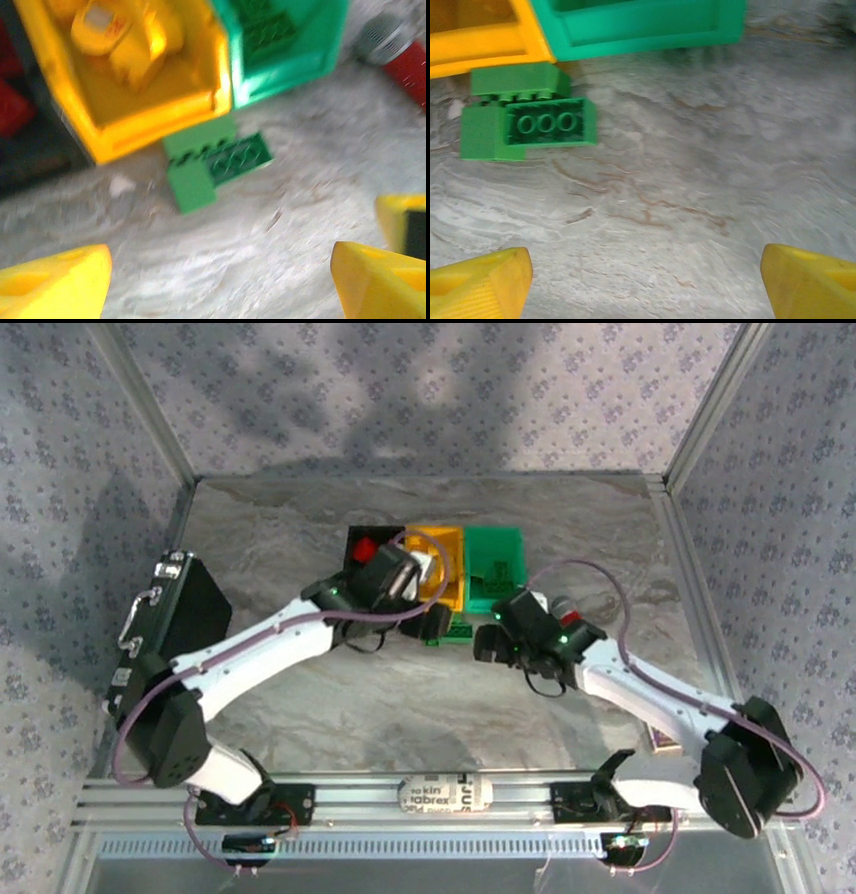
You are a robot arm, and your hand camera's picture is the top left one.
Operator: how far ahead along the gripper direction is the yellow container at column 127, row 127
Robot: Approximately 12.0 cm
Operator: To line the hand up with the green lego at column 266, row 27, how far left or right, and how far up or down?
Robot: Right by 4.8 cm and up by 8.0 cm
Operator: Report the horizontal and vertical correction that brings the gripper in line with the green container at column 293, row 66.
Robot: Right by 6.7 cm and up by 4.6 cm
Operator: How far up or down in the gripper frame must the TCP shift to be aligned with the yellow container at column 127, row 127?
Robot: Up by 0.8 cm
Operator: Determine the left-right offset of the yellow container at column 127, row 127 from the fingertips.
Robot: Left by 7.0 cm
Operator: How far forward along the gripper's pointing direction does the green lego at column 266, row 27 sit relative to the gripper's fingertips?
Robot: Approximately 23.1 cm
